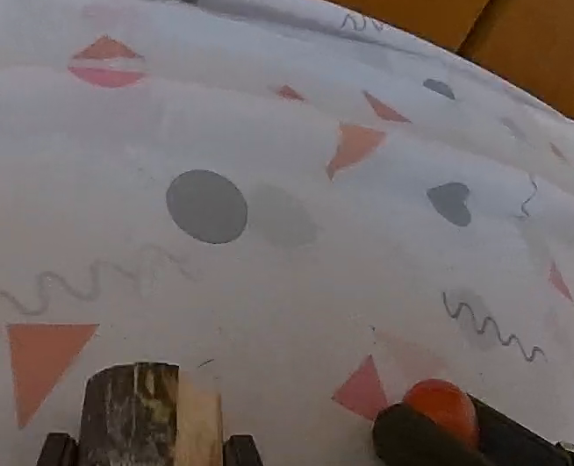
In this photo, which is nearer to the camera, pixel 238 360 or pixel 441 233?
pixel 238 360

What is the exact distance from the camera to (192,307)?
0.16m

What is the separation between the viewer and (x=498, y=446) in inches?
6.15

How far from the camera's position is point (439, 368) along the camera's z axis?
200mm

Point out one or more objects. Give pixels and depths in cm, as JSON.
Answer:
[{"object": "short brown chunk", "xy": [143, 425], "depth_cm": 9.3}]

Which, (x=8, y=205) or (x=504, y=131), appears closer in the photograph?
(x=8, y=205)

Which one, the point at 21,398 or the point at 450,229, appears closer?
the point at 21,398

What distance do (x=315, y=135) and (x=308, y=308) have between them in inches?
3.03

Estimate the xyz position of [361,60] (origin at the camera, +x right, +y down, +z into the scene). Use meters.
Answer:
(0.054, -0.115, 0.349)

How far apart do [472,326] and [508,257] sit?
7.1 cm

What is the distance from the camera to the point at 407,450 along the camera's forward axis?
0.14 meters

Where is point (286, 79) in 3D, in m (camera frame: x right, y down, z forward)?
(0.003, -0.084, 0.290)

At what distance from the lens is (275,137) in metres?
0.22

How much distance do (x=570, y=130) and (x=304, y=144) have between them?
0.37 metres

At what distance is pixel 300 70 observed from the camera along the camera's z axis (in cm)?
30.2

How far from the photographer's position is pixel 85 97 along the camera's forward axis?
0.18 meters

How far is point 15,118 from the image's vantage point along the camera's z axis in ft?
0.56

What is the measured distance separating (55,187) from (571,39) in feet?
1.56
